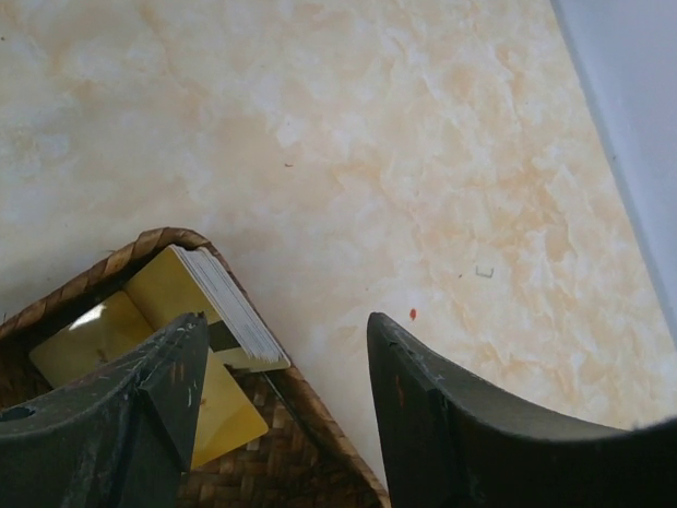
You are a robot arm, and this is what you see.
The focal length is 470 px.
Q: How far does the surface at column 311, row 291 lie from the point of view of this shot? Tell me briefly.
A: 28.3 cm from the camera.
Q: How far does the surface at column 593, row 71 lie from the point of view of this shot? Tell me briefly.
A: 40.3 cm from the camera.
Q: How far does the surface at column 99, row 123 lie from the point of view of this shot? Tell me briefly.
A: 24.4 cm from the camera.
